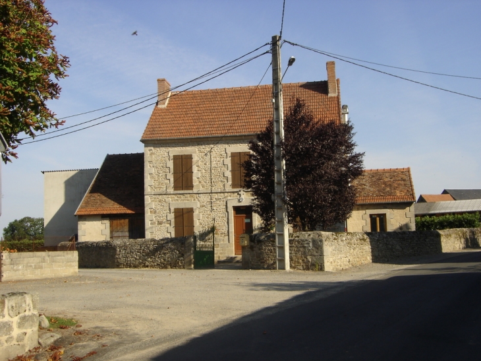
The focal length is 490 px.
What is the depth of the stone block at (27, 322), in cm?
627.3
